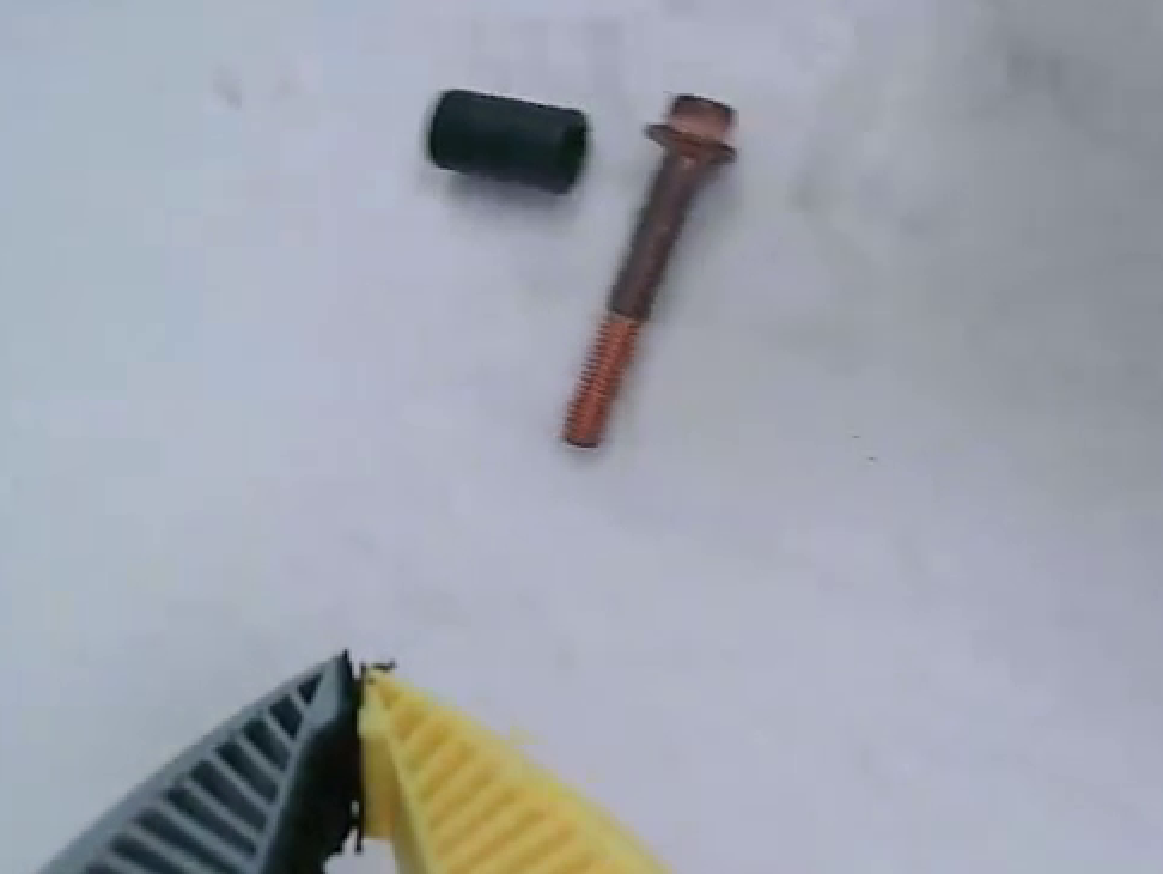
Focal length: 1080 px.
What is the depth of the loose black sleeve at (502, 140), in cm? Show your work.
Physical size ≈ 3.7 cm
Endpoints: (430, 127), (587, 156)
Apparent size = √((587 - 430)² + (156 - 127)²) = 160 px
Distance = focal length × physical size / apparent size = 1080 × 3.7 / 160 = 25.0 cm
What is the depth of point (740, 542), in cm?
22.8
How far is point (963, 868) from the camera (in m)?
0.206
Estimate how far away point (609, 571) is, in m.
0.241
